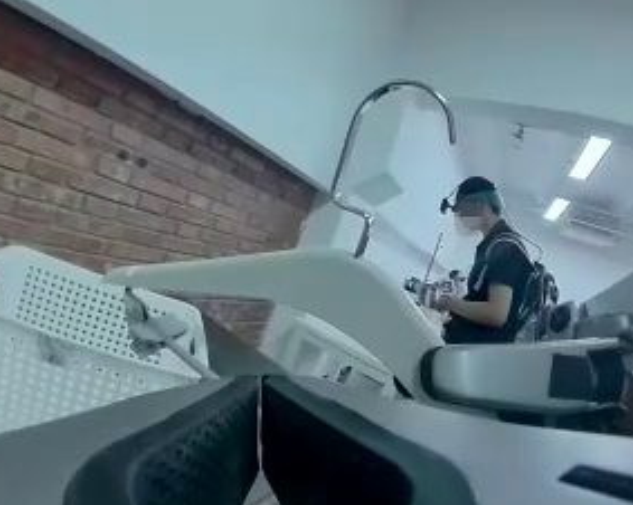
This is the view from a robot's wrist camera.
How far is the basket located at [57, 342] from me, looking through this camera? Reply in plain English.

That's 299 mm.

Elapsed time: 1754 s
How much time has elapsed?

1754 s

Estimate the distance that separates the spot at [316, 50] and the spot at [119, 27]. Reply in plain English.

Somewhere around 863 mm.

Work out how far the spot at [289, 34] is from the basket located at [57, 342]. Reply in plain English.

Estimated: 1247 mm.

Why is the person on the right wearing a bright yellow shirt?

The person's shirt is actually dark, not bright yellow.

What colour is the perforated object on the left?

The perforated object is white.

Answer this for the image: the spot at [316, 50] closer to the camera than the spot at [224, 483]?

No

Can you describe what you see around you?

I'm looking up past my dark gripper fingers at a white curved object with a bent metal hook standing up behind it, and a white perforated basket-like object is on the left. A person wearing a cap, a face mask and a backpack stands on the right, holding some equipment. There is a brick wall on the left and lights are on overhead.

